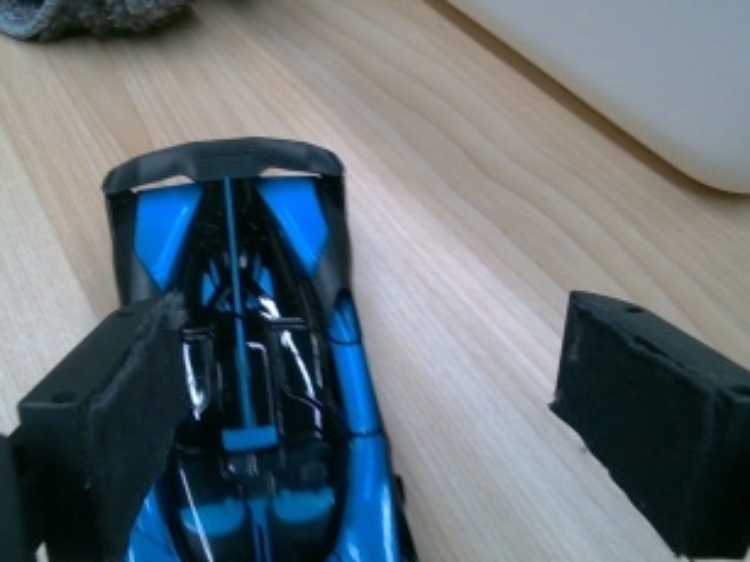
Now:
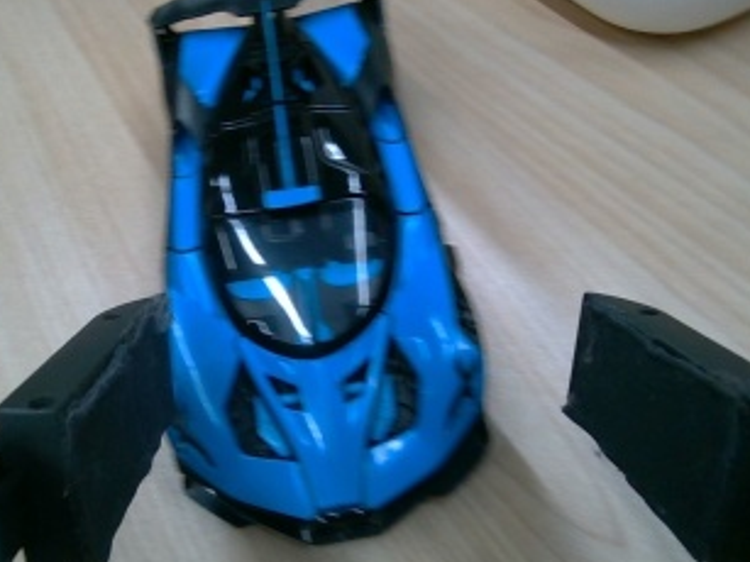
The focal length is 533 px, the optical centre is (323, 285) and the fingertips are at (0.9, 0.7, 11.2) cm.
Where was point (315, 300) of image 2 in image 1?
[267, 539]
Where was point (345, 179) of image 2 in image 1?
[302, 411]
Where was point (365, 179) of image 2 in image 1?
[321, 411]
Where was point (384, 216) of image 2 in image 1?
[336, 437]
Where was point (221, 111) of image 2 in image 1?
[176, 289]
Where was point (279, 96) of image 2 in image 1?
[238, 307]
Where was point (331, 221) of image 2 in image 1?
[287, 456]
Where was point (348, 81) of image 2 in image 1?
[306, 270]
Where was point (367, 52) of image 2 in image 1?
[327, 244]
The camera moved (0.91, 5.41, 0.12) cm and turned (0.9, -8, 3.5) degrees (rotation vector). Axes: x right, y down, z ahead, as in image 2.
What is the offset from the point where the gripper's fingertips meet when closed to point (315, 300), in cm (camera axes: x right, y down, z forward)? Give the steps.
In image 1: (267, 539)
Lens distortion: small
With the camera's turn undone = (267, 539) rotated by (-0.9, 8, -3.5) degrees = (357, 549)
Disparity in y = 549 − 300 = 249 px
Pixels from centre = 549 − 285 = 264 px
Depth = (focal length × move down − pixels from centre × move ahead) ÷ disparity = (533 × 5.41 − 264 × 0.12) ÷ 249 = (2883.53 − 31.68) ÷ 249 = 2851.85 ÷ 249 = 11.5 cm
Right of the camera = (x − centre x) × depth ÷ focal length = (315 − 323) × 11.5 ÷ 533 = -0.2 cm
Down from the camera = (y − centre y) × depth ÷ focal length = (300 − 285) × 11.5 ÷ 533 = 0.3 cm
Offset = (right, down, depth) − fingertips = (-0.2, 0.3, 11.5) − (0.9, 0.7, 11.2) = (-1.1, -0.4, 0.3) cm
Between the fingers? yes
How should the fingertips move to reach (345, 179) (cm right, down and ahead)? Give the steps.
In image 1: (302, 411)
Lens distortion: small
With the camera's turn undone = (302, 411) rotated by (-0.9, 8, -3.5) degrees = (385, 419)
Disparity in y = 419 − 179 = 240 px
Pixels from centre = 419 − 285 = 134 px
Depth = (focal length × move down − pixels from centre × move ahead) ÷ disparity = (533 × 5.41 − 134 × 0.12) ÷ 240 = (2883.53 − 16.08) ÷ 240 = 2867.45 ÷ 240 = 11.9 cm
Right of the camera = (x − centre x) × depth ÷ focal length = (345 − 323) × 11.9 ÷ 533 = 0.5 cm
Down from the camera = (y − centre y) × depth ÷ focal length = (179 − 285) × 11.9 ÷ 533 = -2.4 cm
Offset = (right, down, depth) − fingertips = (0.5, -2.4, 11.9) − (0.9, 0.7, 11.2) = (-0.4, -3.1, 0.7) cm
Between the fingers? no
